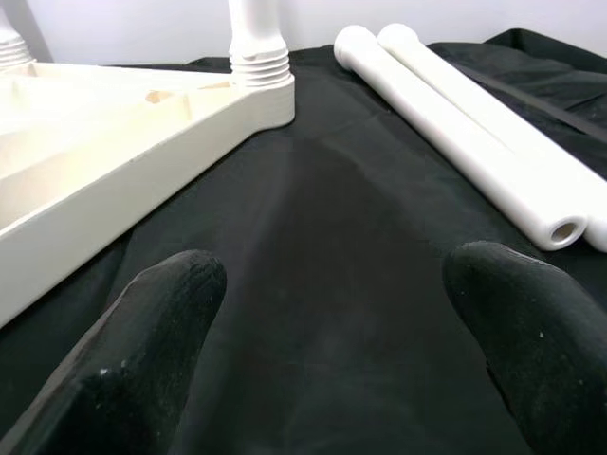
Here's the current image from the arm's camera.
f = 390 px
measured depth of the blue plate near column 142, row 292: Blue plate not found.
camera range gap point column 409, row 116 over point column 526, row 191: 4 in.
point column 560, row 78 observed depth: 14 in.
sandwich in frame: No.
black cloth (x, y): column 342, row 236
